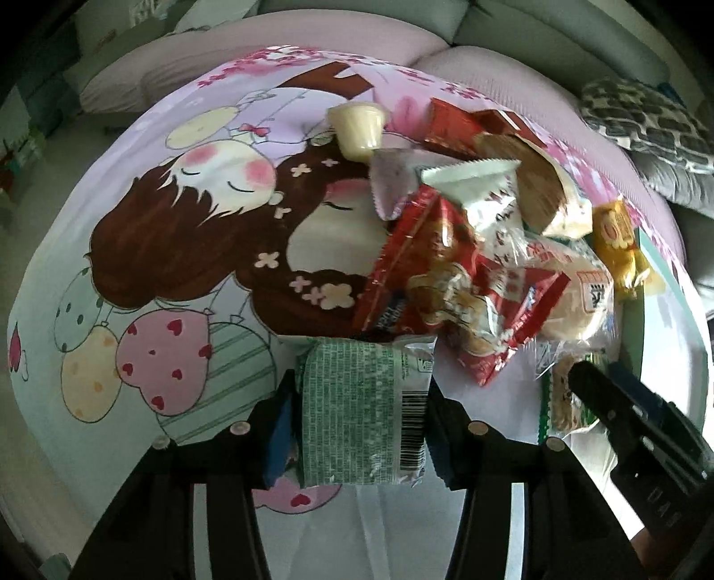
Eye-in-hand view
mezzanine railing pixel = Not in frame
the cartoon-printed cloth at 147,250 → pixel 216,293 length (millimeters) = 64
